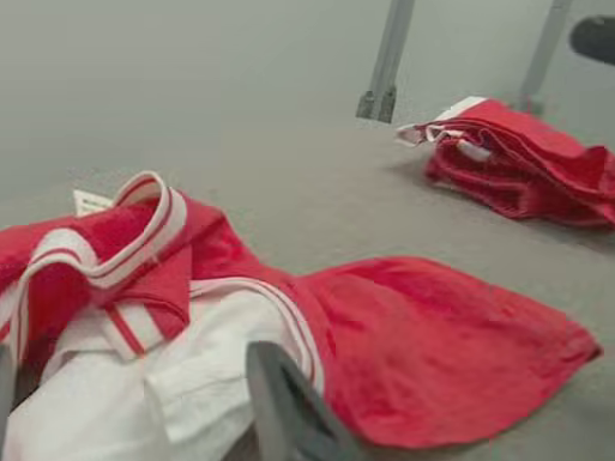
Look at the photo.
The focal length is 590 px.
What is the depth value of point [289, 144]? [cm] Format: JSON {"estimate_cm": 57.1}
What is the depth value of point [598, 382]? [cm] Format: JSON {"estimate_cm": 32.1}
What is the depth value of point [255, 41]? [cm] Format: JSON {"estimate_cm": 97.2}
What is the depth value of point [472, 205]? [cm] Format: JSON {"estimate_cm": 48.9}
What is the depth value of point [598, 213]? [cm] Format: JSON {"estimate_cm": 44.4}
